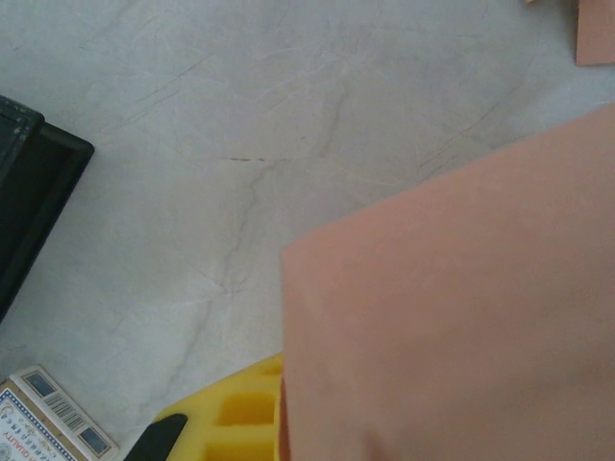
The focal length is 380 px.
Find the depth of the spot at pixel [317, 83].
20.2 cm

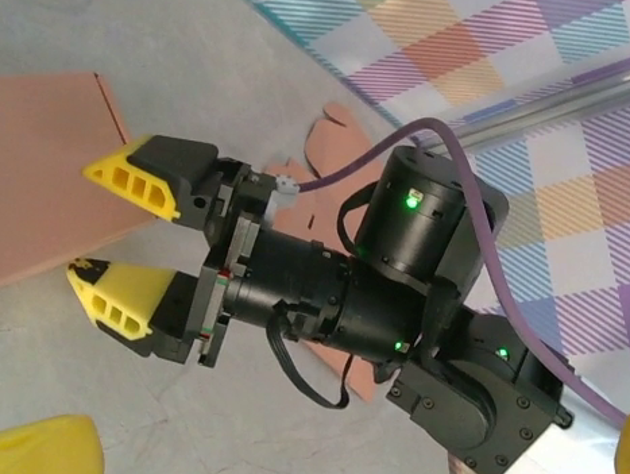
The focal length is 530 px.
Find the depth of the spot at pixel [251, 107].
54.5 cm

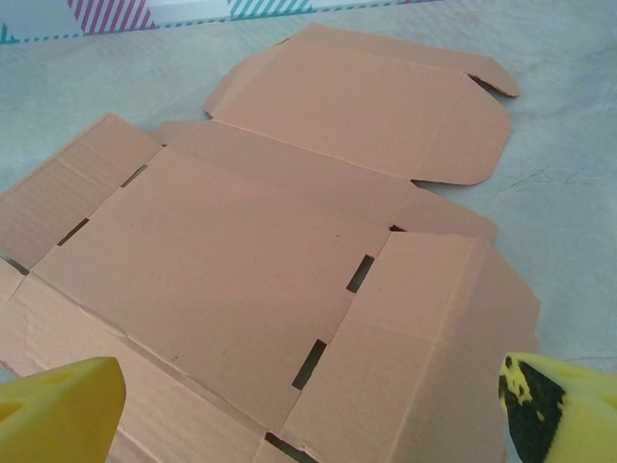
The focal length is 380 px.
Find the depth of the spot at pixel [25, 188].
20.8 cm

